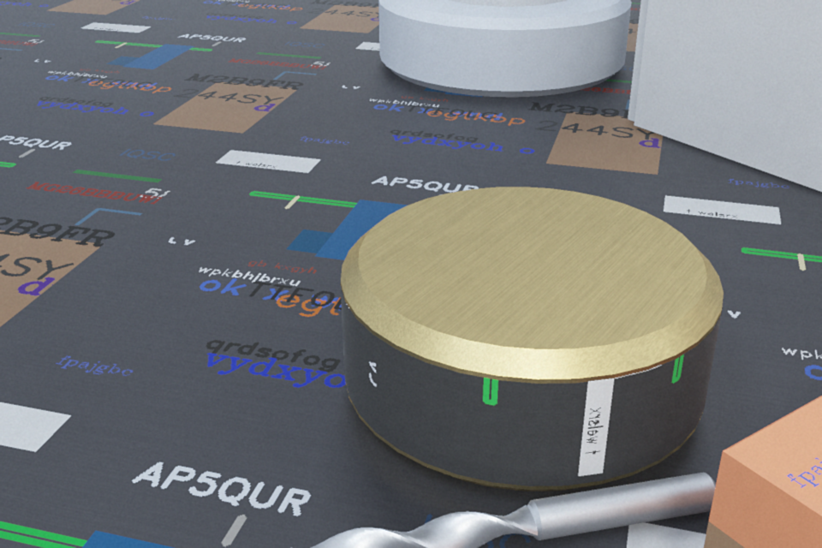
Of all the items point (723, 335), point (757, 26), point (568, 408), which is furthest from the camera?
point (757, 26)

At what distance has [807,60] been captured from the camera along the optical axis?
316 millimetres

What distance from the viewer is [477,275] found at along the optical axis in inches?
7.99

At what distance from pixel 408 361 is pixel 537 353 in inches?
1.01

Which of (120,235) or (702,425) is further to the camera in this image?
(120,235)

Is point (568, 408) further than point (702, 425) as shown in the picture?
No

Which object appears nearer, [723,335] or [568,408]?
[568,408]

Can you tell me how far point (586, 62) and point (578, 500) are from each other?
0.279 metres

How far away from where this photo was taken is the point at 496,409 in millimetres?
181

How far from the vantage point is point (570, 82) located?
42.0cm

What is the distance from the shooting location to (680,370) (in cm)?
18.6

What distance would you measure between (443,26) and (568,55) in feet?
0.183

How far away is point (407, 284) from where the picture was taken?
0.655 feet

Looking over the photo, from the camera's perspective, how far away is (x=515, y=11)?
0.414 m

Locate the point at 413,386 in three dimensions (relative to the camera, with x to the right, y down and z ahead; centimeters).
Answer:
(0.1, 2.2, 18.8)

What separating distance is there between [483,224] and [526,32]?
203 millimetres

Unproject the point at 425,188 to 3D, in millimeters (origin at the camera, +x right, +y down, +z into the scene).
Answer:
(5, -30, 331)

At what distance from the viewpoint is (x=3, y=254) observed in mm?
288

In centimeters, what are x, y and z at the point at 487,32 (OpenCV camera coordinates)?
(3.3, -10.4, 40.4)

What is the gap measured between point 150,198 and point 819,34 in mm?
231

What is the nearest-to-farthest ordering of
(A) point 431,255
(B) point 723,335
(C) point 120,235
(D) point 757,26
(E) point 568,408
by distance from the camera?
(E) point 568,408 → (A) point 431,255 → (B) point 723,335 → (C) point 120,235 → (D) point 757,26

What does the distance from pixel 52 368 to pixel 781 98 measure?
0.252m

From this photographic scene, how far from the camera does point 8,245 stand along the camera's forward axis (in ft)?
0.964
